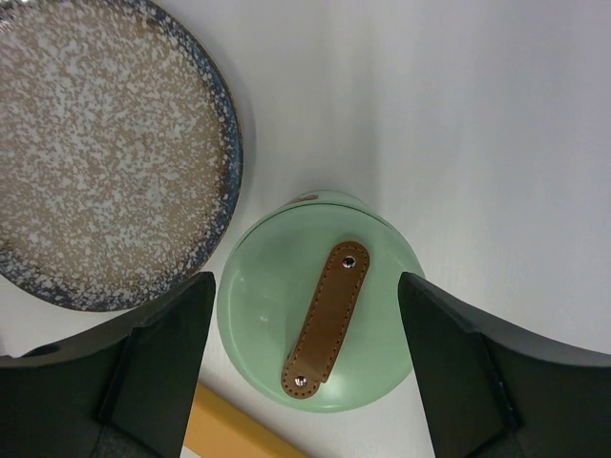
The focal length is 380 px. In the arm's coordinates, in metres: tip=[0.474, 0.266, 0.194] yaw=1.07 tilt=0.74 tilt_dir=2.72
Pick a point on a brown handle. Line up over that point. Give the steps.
Brown handle: at (325, 320)
Going straight down, the gripper lands at: (309, 268)
Offset right in the picture ~ 0.007 m
Offset up in the picture ~ -0.020 m
Picture right, in the arm's axes = (cos(yaw), sin(yaw)) = (cos(1.07), sin(1.07)) = (0.480, 0.877)
Picture up, in the arm's axes = (-sin(yaw), cos(yaw)) = (-0.877, 0.480)
Move = offset right * picture right + offset up * picture up = 0.007 * (0.480, 0.877) + (-0.020) * (-0.877, 0.480) = (0.021, -0.003) m
Goal = tip + move = (0.474, 0.266) + (0.021, -0.003) = (0.495, 0.263) m
Length of the move = sqrt(0.021**2 + (-0.003)**2) = 0.021 m
Lined up already (within 0.02 m)? 0.021 >= 0.02, so no
